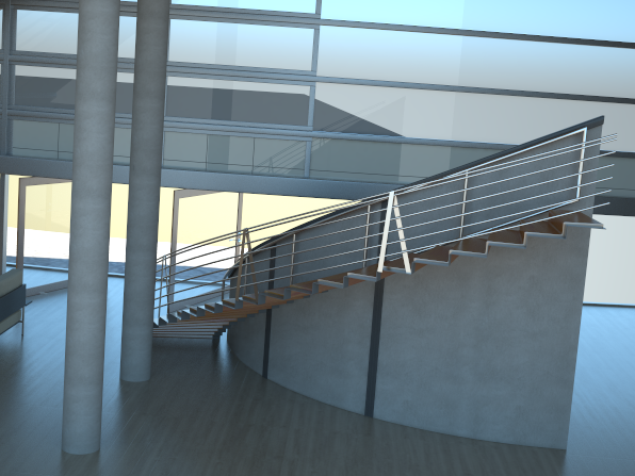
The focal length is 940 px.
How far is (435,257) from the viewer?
9410 mm

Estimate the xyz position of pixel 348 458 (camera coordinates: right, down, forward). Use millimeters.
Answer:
(318, 2249, 9739)

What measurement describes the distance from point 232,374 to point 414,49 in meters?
6.14

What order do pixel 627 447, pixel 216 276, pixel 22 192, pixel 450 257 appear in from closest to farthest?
pixel 450 257 < pixel 627 447 < pixel 22 192 < pixel 216 276

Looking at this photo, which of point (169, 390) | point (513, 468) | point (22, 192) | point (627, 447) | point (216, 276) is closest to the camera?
point (513, 468)

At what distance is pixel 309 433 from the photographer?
33.9 ft

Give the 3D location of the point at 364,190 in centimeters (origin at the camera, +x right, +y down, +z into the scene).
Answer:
(75, -76, 1503)

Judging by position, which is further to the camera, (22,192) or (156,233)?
(22,192)

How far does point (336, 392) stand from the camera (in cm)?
1123

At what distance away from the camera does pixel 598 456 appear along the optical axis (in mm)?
10345

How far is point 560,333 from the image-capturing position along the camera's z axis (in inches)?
404

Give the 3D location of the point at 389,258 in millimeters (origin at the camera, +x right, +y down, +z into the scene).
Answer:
(807, 226, 10662)

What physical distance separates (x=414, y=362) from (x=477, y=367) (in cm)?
70

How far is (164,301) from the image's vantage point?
15759 millimetres

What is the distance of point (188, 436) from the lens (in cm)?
999

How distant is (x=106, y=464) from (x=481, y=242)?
171 inches

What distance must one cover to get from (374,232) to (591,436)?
11.2ft

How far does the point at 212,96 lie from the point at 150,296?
15.1 feet

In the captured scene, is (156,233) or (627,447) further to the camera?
(156,233)

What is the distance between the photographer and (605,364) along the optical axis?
13998mm

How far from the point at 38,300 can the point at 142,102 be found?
5462mm

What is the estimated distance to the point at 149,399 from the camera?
11.0 metres

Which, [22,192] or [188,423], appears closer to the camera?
[188,423]
